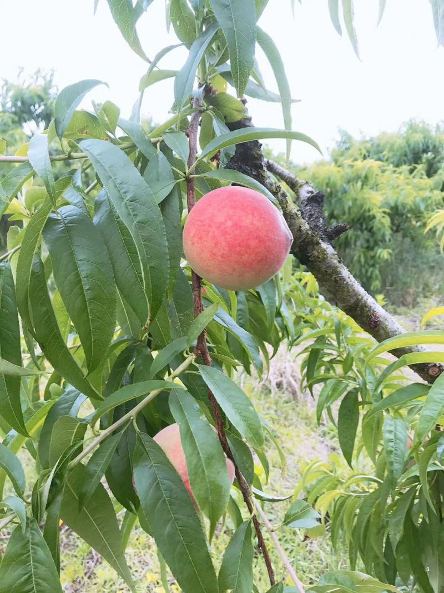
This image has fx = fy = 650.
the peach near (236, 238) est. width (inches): 2.8
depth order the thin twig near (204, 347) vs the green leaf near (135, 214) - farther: thin twig
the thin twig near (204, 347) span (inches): 14.2
